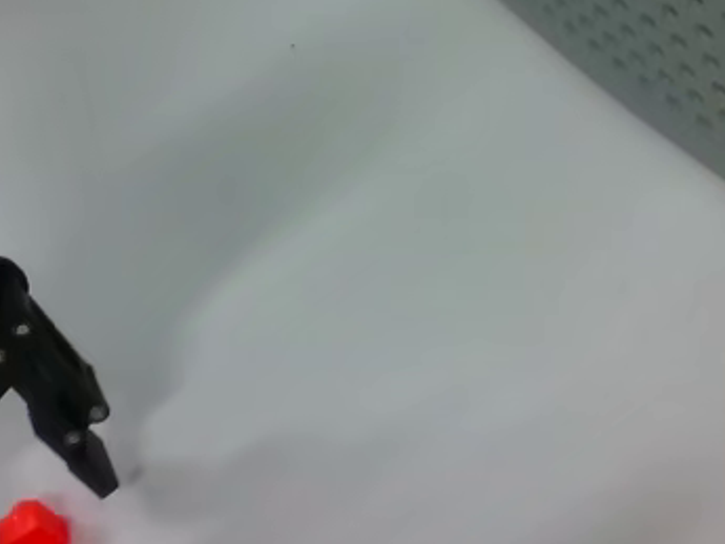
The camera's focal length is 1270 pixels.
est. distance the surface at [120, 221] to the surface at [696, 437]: 21 centimetres
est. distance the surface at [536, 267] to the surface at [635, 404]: 5 centimetres
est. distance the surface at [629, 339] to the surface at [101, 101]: 23 centimetres
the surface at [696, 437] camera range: 32 centimetres
